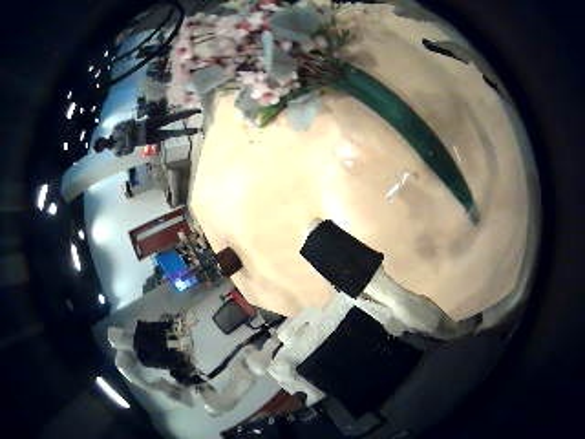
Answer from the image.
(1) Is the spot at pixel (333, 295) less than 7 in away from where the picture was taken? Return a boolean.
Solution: False
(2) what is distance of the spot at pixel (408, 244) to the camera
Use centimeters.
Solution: 16.4 cm.
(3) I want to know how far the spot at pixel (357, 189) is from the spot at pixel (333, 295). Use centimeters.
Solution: 26.2 cm.
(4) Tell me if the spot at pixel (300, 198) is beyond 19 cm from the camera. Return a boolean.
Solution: True
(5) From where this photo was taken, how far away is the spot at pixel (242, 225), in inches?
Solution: 17.2 in.
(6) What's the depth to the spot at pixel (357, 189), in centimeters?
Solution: 18.9 cm.
